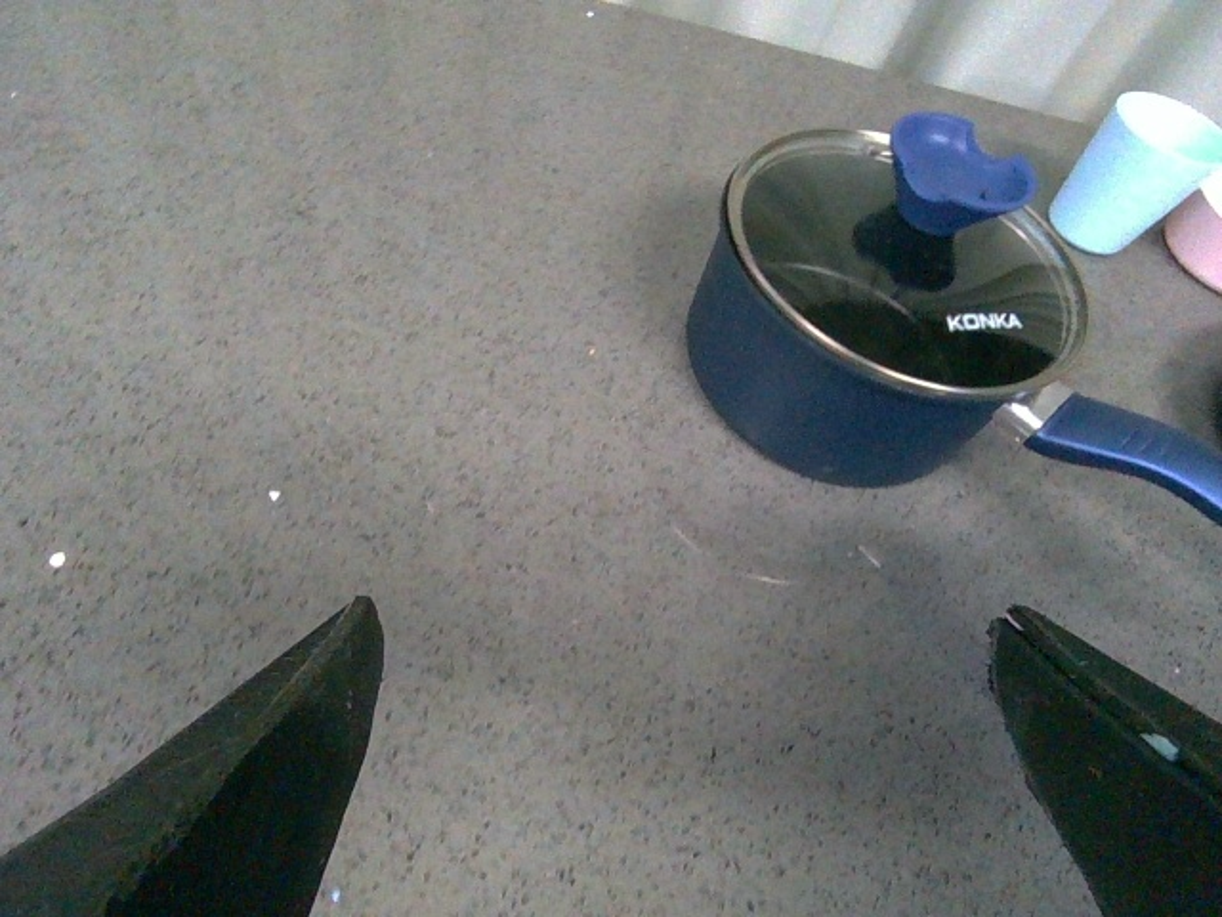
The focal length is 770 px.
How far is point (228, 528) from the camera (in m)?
0.294
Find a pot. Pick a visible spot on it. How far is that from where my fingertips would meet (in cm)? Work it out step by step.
Where the fingertips would meet: at (676, 629), depth ≈ 10.2 cm
Pot: at (842, 371), depth ≈ 29.5 cm
Forward = object depth - fingertip depth = 29.5 - 10.2 = 19.3 cm
Right of the fingertips ≈ 8.2 cm
Down from the fingertips ≈ -5.9 cm
Distance = √(forward² + right² + down²) = √(19.3² + 8.2² + (-5.9)²) = 21.8 cm
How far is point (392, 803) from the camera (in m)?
0.252
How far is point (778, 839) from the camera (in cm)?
26.9
